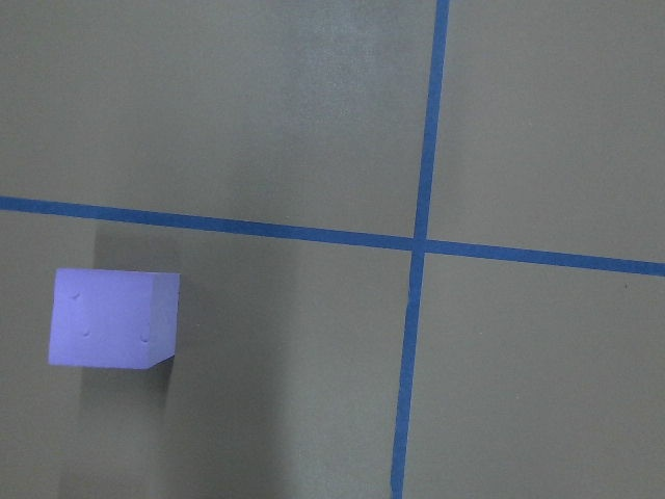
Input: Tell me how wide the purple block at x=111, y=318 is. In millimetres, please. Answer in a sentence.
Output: Edge to edge, the purple block at x=111, y=318 spans 80 mm.
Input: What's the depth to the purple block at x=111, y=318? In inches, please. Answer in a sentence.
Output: The purple block at x=111, y=318 is at a depth of 11.8 in.
